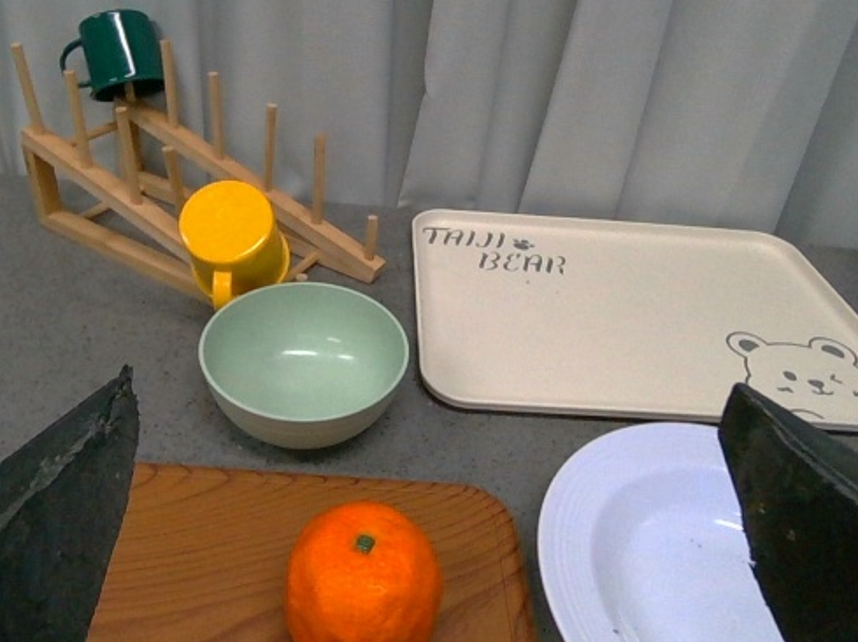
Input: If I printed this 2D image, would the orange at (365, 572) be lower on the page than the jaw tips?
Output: yes
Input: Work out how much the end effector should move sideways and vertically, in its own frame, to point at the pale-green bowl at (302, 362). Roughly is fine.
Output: 0.05 metres to the left, then 0.25 metres down
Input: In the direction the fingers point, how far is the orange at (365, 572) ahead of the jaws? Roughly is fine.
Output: 0.12 metres
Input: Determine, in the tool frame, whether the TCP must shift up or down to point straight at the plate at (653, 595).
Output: down
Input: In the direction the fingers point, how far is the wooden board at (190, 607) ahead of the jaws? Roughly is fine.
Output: 0.14 metres
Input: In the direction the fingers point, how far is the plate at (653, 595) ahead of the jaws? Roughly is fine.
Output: 0.16 metres
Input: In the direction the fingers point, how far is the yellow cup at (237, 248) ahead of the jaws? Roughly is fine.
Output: 0.35 metres
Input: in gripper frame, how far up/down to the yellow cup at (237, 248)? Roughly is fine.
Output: 0.16 metres down
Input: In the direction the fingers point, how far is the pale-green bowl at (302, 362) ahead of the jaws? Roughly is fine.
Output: 0.34 metres
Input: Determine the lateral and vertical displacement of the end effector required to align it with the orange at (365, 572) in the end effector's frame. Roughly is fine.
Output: 0.01 metres to the left, then 0.20 metres down
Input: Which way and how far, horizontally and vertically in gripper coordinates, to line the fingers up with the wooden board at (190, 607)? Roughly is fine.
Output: 0.10 metres to the left, then 0.26 metres down
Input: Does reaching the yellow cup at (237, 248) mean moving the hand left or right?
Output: left
